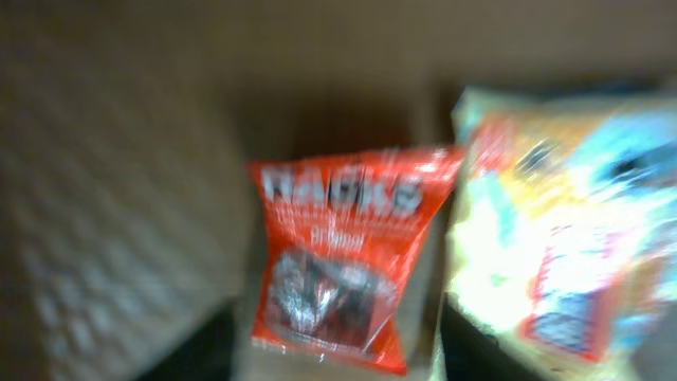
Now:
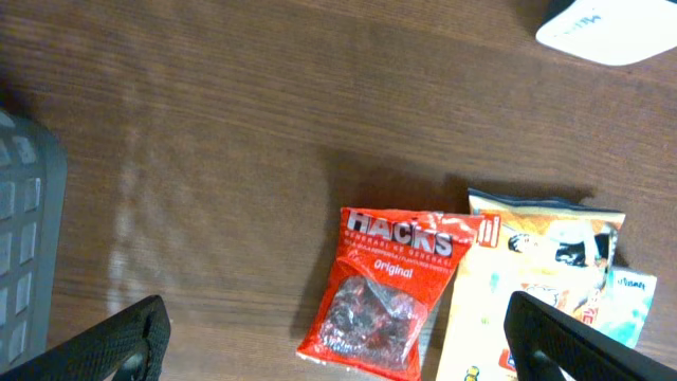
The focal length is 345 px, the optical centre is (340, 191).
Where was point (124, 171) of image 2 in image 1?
out of view
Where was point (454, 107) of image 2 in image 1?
out of view
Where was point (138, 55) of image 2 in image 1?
out of view
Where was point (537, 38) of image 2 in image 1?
out of view
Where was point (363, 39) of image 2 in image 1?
out of view
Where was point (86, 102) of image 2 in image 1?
out of view
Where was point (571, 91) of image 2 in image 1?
out of view
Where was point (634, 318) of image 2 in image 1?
out of view
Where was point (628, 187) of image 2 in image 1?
out of view
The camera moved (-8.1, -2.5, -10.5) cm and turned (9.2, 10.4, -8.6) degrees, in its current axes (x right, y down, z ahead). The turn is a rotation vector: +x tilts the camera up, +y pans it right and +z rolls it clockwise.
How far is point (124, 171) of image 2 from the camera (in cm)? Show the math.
In image 1: out of view, so can't triangulate
Estimated depth ≈ 27.8 cm
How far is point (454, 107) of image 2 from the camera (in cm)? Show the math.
In image 1: out of view, so can't triangulate
Estimated depth ≈ 29.4 cm
